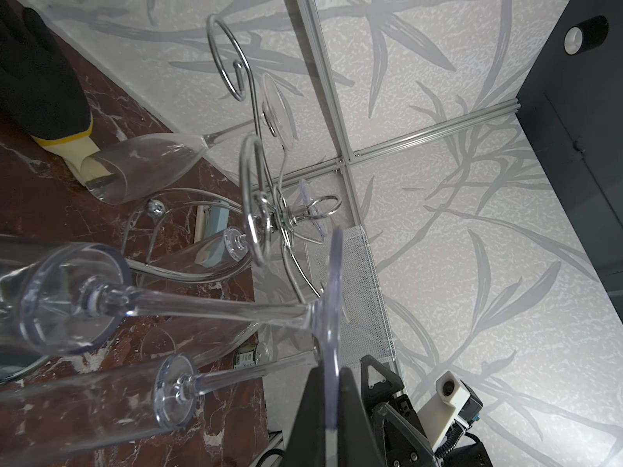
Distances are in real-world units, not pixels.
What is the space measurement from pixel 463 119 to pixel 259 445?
3.493ft

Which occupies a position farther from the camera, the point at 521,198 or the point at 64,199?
the point at 521,198

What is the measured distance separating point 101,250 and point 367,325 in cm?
69.9

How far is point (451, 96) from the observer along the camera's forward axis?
743 millimetres

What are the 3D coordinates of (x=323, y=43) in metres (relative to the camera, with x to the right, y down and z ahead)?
(0.026, -0.352, 0.519)

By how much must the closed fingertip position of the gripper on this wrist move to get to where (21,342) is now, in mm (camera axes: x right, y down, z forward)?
(-112, -14, 10)

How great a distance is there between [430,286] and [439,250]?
0.354 ft

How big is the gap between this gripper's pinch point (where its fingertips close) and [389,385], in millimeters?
347

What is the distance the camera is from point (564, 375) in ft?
1.985

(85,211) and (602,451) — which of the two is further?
(602,451)

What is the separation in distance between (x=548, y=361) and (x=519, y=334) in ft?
0.271

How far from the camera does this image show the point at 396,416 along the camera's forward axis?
287 mm

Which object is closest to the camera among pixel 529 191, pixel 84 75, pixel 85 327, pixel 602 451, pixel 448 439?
pixel 85 327

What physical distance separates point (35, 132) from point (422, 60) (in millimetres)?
731

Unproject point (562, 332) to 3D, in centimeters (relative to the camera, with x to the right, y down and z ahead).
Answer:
(65.2, 24.1, 62.8)

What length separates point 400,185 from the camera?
861mm

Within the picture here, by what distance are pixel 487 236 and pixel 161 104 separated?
0.917 m

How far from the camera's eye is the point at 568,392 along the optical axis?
59.5 cm

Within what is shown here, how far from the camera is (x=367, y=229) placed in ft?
2.806

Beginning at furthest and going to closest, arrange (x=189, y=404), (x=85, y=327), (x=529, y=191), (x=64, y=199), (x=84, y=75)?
(x=529, y=191) → (x=84, y=75) → (x=64, y=199) → (x=189, y=404) → (x=85, y=327)

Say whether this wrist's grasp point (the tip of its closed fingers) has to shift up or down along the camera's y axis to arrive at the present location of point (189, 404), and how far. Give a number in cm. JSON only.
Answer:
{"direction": "down", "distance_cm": 5.8}

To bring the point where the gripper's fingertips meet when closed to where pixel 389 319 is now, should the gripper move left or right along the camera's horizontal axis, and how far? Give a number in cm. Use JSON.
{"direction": "right", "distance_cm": 22.5}

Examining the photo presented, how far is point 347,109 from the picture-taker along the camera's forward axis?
0.738 meters

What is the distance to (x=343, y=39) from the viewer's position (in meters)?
0.555

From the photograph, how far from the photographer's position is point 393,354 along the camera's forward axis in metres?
0.692

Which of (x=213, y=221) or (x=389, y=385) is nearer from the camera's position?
(x=389, y=385)

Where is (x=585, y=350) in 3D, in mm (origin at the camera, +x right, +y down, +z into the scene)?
(692, 275, 604)
